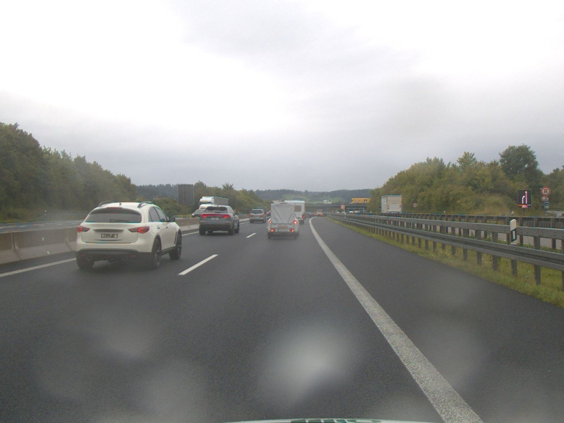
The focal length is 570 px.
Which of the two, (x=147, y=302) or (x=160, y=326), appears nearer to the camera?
(x=160, y=326)

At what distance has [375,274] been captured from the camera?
13.6 m

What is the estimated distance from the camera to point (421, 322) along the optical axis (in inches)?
307

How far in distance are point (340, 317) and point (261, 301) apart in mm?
1903

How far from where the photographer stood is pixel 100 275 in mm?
13138

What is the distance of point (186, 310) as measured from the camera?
894cm

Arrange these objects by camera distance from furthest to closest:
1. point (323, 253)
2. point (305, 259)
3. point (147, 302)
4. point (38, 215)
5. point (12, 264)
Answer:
1. point (38, 215)
2. point (323, 253)
3. point (305, 259)
4. point (12, 264)
5. point (147, 302)

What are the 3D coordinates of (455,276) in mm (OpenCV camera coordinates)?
(4030, 1437, 13054)

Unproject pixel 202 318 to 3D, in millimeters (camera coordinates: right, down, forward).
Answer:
(-1129, 1451, 8176)

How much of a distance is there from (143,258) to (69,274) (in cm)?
166

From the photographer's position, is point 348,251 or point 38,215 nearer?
point 348,251

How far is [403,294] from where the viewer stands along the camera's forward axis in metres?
10.4

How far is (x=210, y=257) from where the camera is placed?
1798cm

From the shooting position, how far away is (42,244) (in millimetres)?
17439

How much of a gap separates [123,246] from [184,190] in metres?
33.7

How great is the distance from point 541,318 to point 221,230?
87.3ft

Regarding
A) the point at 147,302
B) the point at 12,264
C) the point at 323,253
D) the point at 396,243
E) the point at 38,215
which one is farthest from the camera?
the point at 38,215

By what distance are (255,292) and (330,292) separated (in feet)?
4.68

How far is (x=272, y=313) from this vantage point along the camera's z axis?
8.36 m

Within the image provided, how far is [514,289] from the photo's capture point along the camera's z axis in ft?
36.4

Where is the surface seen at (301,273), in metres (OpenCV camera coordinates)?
(0.49, 1.45, 14.06)

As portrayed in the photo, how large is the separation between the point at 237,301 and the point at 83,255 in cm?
544

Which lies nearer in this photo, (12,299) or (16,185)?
(12,299)
